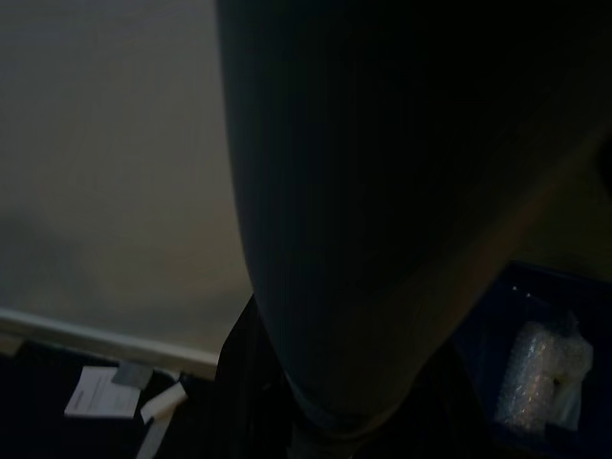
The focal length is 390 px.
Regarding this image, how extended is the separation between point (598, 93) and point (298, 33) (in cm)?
3.2

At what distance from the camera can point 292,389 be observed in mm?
65

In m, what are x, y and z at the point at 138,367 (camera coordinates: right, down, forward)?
(-0.357, 0.298, 0.811)

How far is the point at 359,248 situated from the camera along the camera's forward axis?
0.051 meters

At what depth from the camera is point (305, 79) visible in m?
0.043

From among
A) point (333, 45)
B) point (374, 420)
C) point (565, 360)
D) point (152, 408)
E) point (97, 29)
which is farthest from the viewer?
point (152, 408)

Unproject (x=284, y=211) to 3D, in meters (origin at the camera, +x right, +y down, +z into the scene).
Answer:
(-0.003, -0.002, 0.052)

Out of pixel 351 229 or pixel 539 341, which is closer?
pixel 351 229

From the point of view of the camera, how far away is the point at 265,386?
0.064m

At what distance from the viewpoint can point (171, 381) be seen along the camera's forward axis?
797 millimetres

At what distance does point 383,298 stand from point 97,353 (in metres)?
0.929

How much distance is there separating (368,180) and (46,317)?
936 mm

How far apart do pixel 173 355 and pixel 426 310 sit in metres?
0.805

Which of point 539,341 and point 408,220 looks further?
point 539,341

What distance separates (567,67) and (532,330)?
63.7 cm

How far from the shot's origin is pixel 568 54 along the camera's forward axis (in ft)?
0.122

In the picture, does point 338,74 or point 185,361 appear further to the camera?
point 185,361

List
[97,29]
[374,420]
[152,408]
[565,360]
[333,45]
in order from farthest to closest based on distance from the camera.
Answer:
[152,408], [565,360], [97,29], [374,420], [333,45]

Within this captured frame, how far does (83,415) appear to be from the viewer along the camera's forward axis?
0.744 m

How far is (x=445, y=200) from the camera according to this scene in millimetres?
47

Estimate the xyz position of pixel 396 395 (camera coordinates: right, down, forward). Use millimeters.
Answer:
(15, 29, 65)

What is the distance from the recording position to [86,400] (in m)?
0.764
